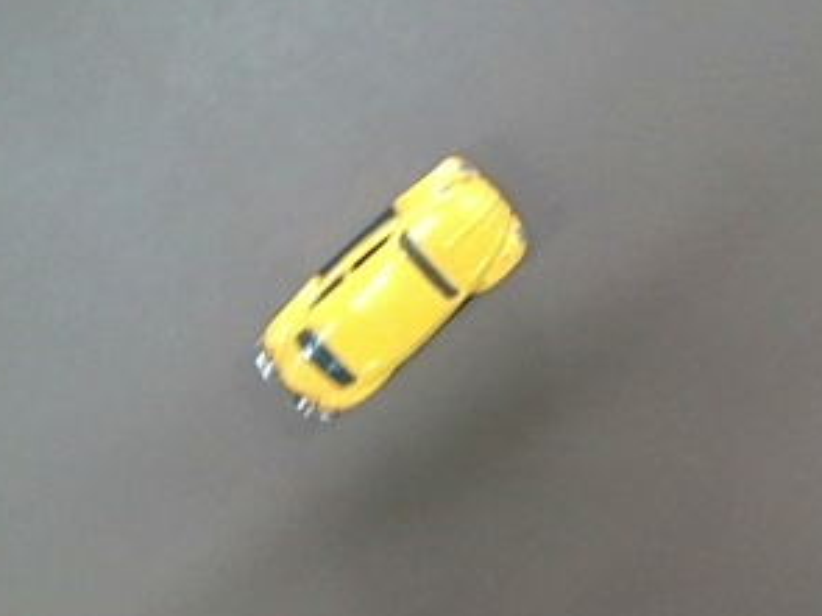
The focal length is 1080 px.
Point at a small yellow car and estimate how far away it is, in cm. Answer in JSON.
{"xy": [447, 243], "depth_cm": 38.9}
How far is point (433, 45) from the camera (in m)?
0.400
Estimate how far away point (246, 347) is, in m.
0.414
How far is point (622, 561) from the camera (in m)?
0.456
